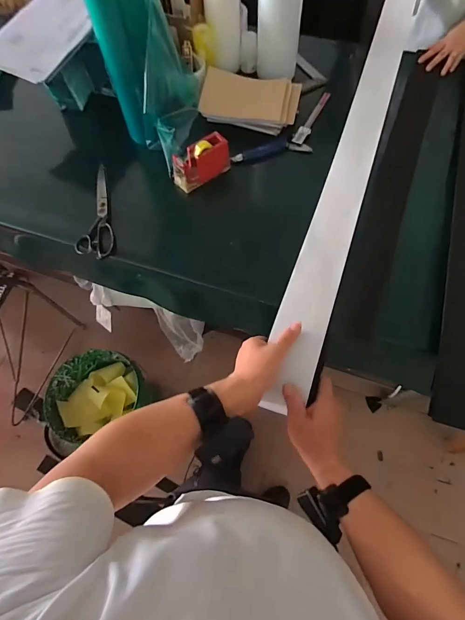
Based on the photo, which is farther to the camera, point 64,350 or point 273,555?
point 64,350

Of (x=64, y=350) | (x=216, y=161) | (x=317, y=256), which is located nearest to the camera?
(x=317, y=256)

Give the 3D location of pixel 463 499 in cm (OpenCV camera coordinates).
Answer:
(77.6, 63.5, 118.0)

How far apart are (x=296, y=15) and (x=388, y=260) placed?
26.37 inches

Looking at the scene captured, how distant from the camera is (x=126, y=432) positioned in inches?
15.71

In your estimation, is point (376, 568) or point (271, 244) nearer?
point (376, 568)

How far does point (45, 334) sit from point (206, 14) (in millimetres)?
1197

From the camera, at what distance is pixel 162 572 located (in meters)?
0.242

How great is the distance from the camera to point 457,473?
1.200 m

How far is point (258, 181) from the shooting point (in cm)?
112.1

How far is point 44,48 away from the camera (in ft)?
2.569

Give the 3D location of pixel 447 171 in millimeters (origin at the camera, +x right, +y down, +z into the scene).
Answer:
(539, -346, 880)

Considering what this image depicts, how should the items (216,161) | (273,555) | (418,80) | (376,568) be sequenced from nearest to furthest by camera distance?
1. (273,555)
2. (376,568)
3. (216,161)
4. (418,80)

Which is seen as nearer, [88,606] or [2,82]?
[88,606]

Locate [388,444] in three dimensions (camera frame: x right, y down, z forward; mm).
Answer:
(563, 483, 1265)

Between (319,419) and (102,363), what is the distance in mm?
946

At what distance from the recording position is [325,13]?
4.763 feet

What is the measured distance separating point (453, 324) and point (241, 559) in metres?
0.558

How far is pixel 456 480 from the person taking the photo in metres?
1.192

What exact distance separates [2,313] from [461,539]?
5.615ft

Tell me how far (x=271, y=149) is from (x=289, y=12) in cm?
32.2

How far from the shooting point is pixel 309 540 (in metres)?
0.369

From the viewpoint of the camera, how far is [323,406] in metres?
0.497
